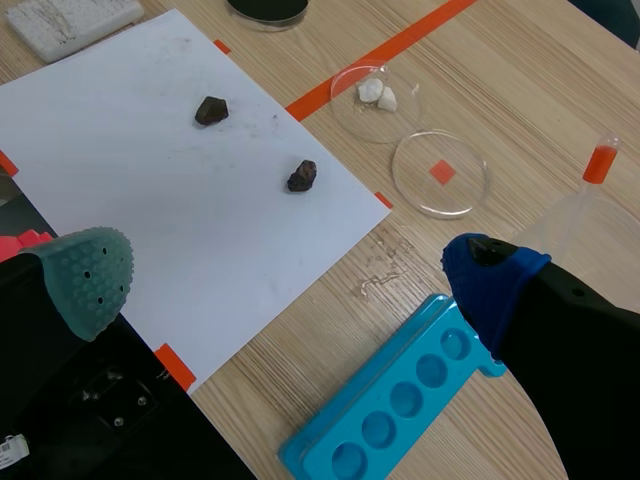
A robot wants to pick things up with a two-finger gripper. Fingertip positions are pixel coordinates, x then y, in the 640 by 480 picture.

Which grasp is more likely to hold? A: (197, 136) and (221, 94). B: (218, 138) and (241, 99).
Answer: A

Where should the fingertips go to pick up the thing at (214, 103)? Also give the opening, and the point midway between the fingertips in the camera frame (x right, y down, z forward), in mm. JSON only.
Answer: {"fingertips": [[203, 96], [218, 132]], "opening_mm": 41, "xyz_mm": [-102, -110, 346]}

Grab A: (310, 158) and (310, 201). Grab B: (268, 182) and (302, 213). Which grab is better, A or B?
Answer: A

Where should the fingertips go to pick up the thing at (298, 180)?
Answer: [[286, 166], [321, 195]]

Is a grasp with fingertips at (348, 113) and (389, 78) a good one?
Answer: Yes

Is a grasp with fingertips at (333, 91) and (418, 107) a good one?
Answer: Yes

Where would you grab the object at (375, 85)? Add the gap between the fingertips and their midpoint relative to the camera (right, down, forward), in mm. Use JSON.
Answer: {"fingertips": [[342, 89], [410, 105]], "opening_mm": 69, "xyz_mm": [49, -136, 380]}

